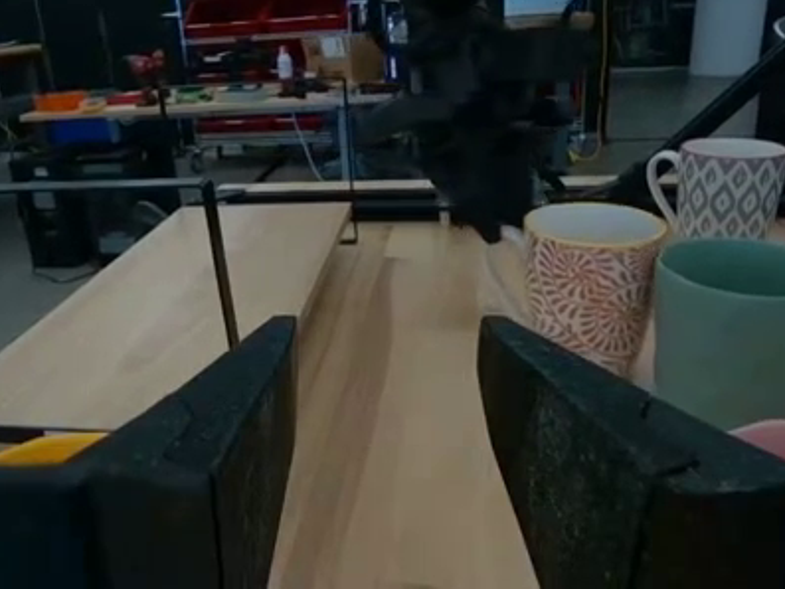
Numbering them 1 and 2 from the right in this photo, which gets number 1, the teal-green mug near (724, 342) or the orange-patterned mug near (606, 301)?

the teal-green mug

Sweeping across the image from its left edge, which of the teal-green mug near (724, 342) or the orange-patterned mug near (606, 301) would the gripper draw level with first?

the orange-patterned mug

